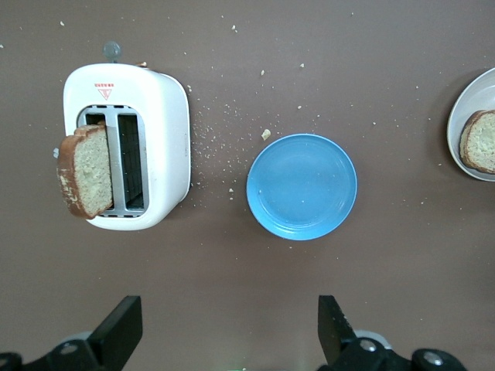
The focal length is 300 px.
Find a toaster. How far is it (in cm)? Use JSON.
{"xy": [141, 104], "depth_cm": 37.2}
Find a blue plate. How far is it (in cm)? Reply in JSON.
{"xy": [302, 178], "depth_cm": 54.8}
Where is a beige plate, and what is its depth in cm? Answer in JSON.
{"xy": [476, 97], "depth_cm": 50.2}
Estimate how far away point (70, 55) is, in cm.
50.8
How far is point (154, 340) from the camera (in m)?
0.65
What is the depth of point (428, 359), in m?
0.09
